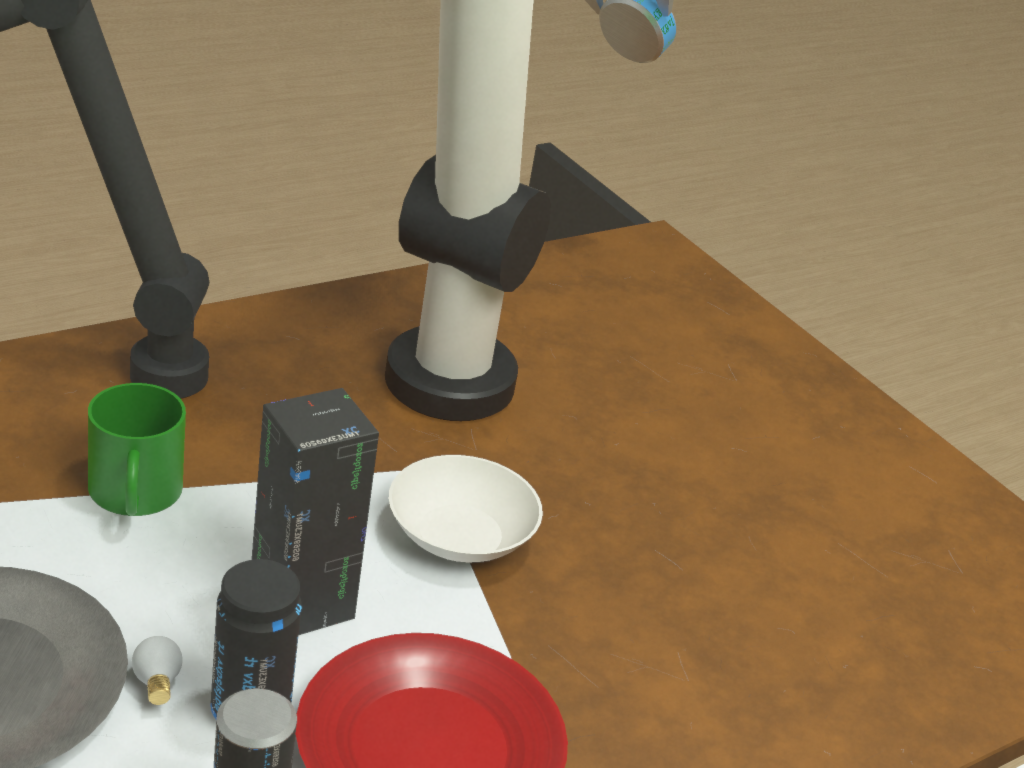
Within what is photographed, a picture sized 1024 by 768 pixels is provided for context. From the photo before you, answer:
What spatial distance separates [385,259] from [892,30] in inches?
93.37

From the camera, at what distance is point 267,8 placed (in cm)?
411.9

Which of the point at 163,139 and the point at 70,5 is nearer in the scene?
the point at 70,5

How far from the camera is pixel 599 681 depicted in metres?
1.274

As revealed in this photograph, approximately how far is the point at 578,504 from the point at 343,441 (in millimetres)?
368

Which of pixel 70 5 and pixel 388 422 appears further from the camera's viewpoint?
pixel 388 422

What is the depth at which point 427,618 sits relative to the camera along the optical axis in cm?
130.4

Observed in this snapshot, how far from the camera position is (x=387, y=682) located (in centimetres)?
122.5

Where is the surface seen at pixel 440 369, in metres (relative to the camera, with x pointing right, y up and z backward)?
(-0.073, 0.015, -1.547)

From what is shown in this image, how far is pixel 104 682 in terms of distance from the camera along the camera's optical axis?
1171mm

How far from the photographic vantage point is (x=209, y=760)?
114.1 centimetres

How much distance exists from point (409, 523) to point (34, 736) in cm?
39.3

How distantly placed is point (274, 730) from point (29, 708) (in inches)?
10.18

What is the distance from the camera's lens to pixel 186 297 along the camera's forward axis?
144.0 cm

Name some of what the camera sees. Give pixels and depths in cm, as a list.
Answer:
- mug (136,461): 130.0 cm
- bowl (465,507): 142.9 cm

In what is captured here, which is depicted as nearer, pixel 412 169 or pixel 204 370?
pixel 204 370

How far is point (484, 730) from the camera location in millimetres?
1203

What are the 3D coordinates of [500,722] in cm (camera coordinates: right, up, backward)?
(-0.9, -27.1, -121.1)
